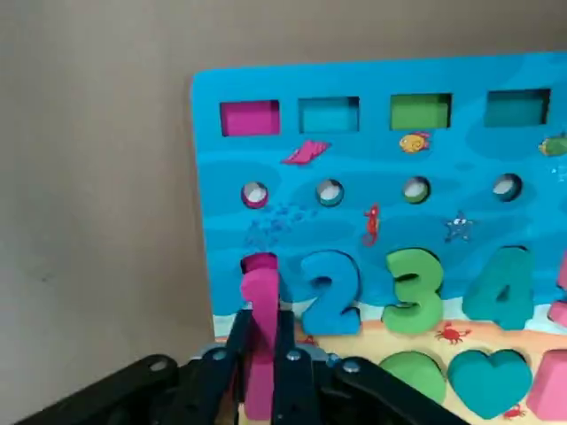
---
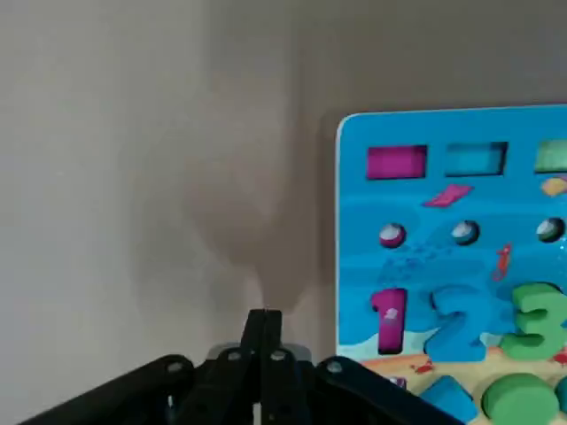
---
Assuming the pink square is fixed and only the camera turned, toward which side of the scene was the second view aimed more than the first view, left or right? left
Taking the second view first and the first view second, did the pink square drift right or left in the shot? left
